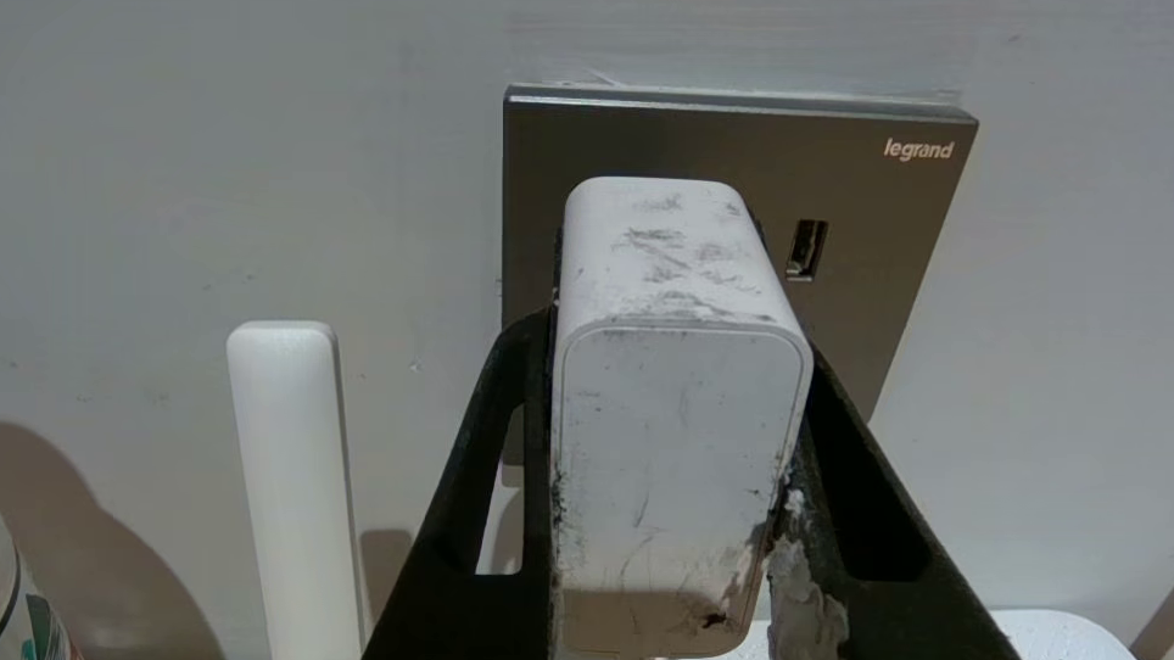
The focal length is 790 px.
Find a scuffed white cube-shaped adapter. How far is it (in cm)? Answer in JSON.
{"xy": [680, 410], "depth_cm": 9.2}
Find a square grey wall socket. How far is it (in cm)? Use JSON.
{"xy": [875, 227], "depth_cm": 15.2}
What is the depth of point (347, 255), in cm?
16.4
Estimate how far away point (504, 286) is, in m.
0.157
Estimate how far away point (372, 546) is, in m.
0.218
